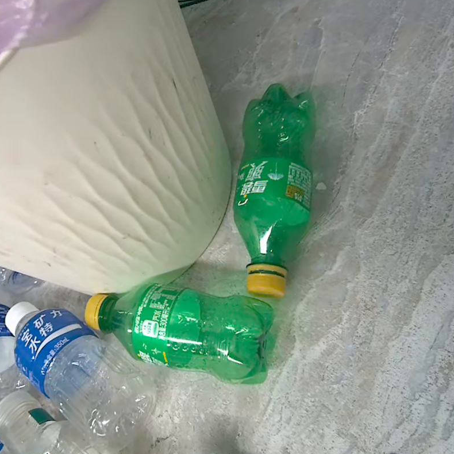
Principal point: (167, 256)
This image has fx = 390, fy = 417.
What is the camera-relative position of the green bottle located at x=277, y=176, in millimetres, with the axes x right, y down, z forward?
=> (68, -58, 294)
